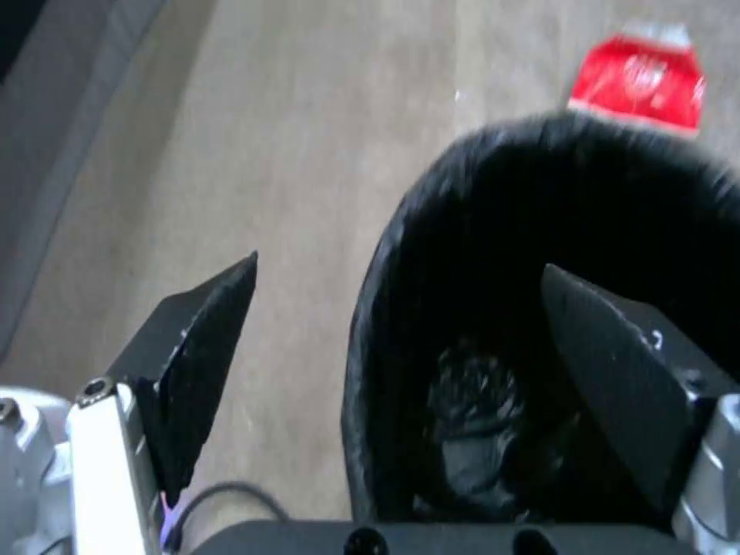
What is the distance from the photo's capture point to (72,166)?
57.7 centimetres

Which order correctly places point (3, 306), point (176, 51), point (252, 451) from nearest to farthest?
1. point (252, 451)
2. point (3, 306)
3. point (176, 51)

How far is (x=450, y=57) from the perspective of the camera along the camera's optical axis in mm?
635

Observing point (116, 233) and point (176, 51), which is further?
point (176, 51)

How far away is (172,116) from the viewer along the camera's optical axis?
61.7 cm

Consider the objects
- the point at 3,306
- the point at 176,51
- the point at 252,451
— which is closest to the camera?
the point at 252,451

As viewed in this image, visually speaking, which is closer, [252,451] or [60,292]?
[252,451]

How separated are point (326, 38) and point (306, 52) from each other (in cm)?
4.2

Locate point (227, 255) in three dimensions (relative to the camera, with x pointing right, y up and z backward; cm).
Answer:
(-20.0, 2.3, -53.0)

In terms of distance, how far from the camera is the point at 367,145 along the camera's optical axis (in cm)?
58.5

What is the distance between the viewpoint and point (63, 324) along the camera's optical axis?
20.17 inches

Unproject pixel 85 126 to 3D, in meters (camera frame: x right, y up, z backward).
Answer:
(-0.452, 0.181, -0.592)

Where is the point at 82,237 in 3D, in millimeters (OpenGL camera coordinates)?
(-427, 45, -555)

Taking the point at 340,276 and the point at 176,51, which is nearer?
the point at 340,276

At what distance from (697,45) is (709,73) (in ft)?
0.154

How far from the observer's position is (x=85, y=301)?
1.708 ft

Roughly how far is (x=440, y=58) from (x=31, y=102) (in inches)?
23.60

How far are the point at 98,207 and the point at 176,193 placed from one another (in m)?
0.124

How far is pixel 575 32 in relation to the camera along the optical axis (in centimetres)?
64.0

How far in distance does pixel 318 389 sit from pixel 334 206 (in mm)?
199

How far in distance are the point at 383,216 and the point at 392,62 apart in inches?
9.05

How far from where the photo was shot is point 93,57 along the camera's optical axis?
58.5cm

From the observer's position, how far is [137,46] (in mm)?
670
